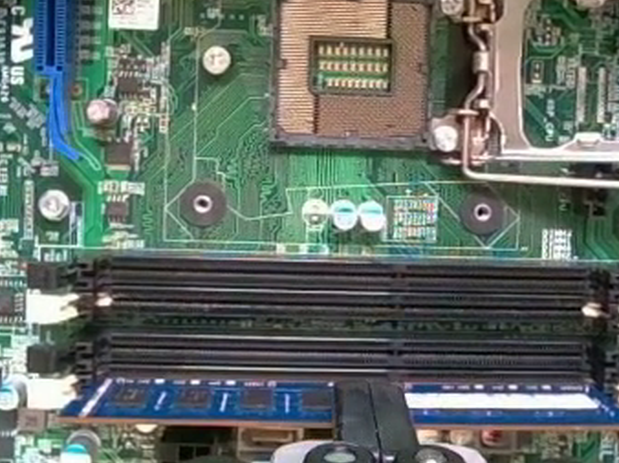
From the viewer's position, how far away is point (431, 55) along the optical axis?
190mm

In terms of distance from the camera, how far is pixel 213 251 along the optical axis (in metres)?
0.193

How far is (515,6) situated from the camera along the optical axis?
0.185 metres

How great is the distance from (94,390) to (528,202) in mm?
124

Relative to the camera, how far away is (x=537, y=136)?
0.635ft

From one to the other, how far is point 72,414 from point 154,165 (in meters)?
0.065

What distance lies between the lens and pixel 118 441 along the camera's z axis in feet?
0.655

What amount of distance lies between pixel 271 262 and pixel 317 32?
2.44 inches

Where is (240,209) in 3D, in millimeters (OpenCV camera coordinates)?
(-18, -6, 194)

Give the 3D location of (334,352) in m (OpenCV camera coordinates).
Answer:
(0.007, 0.032, 0.194)

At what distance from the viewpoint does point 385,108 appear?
191 mm

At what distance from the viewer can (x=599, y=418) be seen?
0.176 metres

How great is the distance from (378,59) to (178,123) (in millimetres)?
56

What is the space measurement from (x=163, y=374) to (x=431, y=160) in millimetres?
90

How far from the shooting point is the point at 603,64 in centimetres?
19.3

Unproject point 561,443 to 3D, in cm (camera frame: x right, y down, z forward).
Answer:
(7.0, 5.9, 20.4)

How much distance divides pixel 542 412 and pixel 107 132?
132 millimetres

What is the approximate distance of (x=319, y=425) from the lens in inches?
6.87
